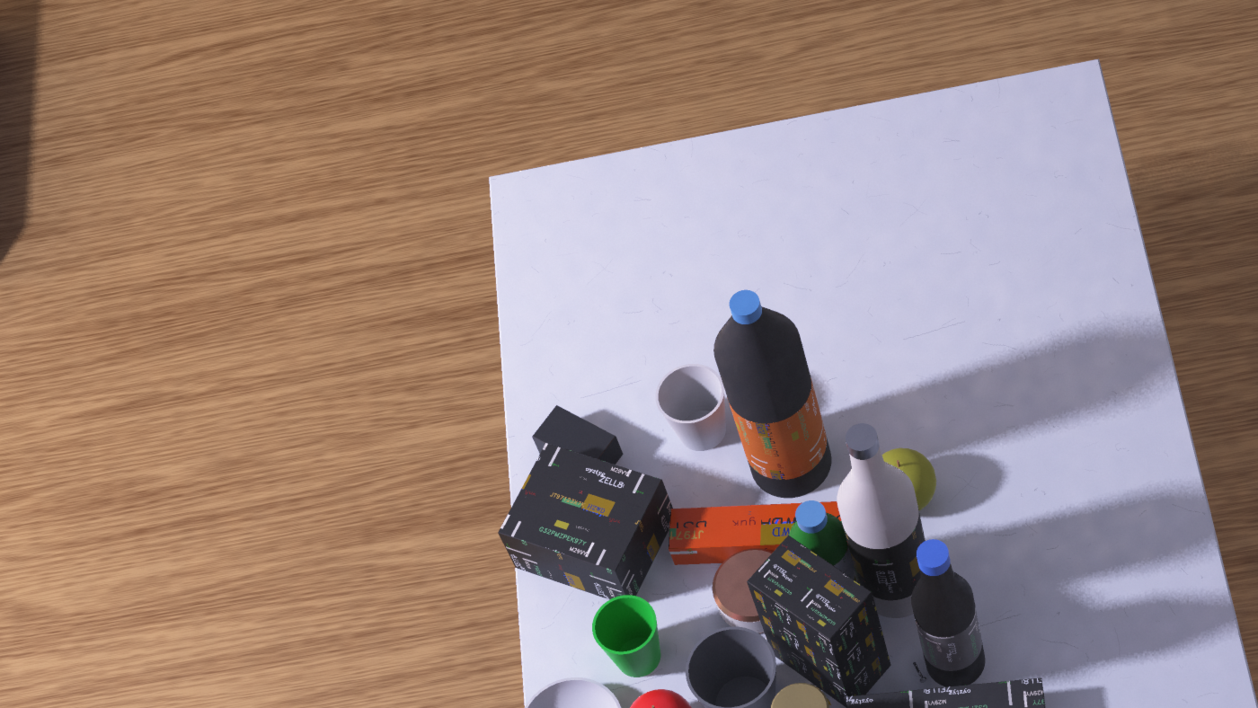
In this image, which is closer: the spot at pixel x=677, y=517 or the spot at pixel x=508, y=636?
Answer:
the spot at pixel x=677, y=517
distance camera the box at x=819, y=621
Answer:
2.43 m
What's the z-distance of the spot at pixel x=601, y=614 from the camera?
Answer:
2.59 m
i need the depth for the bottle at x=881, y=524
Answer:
2.44 m
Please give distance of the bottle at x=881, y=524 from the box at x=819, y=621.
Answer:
0.11 m
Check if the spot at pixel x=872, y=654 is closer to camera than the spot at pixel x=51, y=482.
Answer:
yes
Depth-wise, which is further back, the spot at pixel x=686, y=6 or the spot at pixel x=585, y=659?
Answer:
the spot at pixel x=686, y=6
